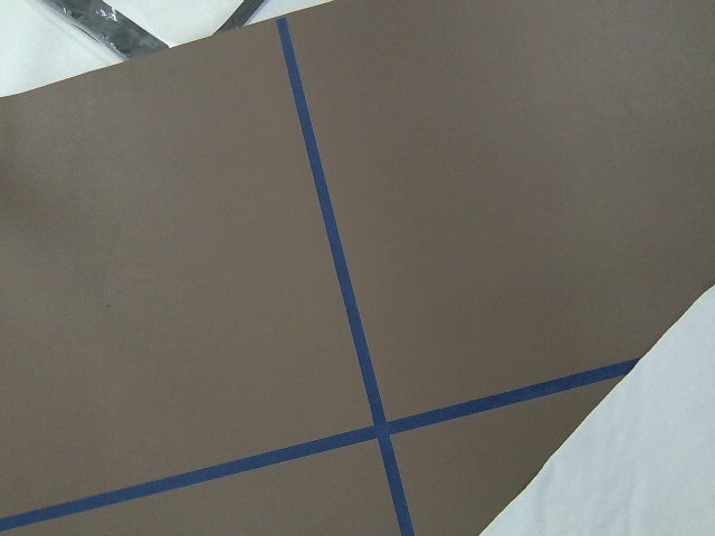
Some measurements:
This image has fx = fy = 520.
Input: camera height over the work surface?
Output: The camera is at 43.5 cm.
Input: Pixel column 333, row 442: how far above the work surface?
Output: It's 0.0 cm up.
